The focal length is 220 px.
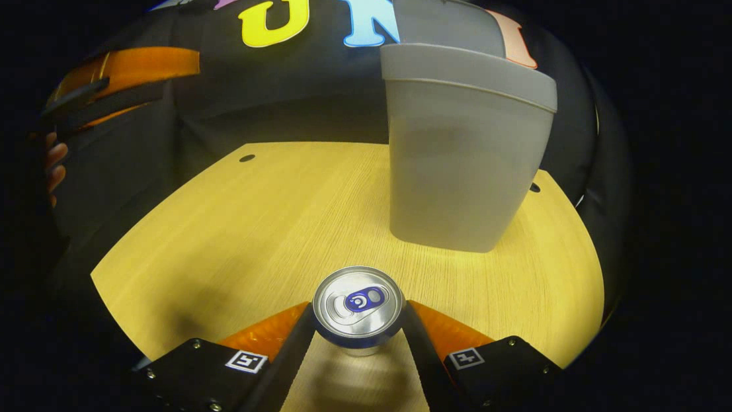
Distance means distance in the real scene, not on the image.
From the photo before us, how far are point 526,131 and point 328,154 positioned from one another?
49.2 cm

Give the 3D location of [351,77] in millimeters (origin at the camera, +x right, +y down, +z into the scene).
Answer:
(-37, -410, 486)

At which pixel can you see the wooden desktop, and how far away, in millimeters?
(237, 236), 310 millimeters

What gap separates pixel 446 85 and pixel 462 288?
0.860 feet

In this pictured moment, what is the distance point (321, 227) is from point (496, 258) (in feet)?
0.938

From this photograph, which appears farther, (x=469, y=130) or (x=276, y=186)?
(x=276, y=186)

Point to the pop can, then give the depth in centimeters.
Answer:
[357,305], 12.0 centimeters

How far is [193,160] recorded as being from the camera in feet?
2.229

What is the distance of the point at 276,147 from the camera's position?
24.65 inches

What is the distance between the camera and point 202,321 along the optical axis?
17.8cm

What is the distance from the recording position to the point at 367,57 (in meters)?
0.438

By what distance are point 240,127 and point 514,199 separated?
0.829 meters

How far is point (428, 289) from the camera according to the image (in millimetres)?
237

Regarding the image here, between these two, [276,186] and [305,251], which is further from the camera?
[276,186]

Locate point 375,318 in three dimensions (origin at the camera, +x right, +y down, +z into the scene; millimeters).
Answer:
(7, 79, 114)

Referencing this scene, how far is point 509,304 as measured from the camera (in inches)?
8.00

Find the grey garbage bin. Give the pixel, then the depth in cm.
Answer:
(462,151), 18.8 cm

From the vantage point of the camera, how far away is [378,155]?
1.794ft

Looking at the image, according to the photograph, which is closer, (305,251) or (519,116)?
(519,116)

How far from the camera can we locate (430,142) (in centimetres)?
19.4
